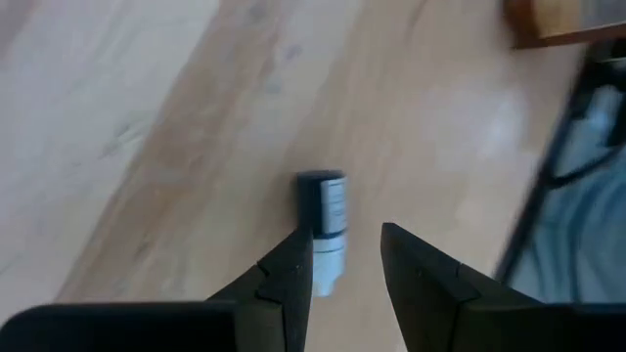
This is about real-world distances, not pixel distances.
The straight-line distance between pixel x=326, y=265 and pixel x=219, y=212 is 4.5 cm.
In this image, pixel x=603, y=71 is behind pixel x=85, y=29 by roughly 9.1 cm.
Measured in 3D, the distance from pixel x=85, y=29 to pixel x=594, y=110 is 26.2 cm.
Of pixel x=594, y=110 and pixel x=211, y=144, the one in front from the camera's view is pixel x=211, y=144.
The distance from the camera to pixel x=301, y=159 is 13.0 cm.
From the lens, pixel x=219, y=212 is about 11.9 cm away.
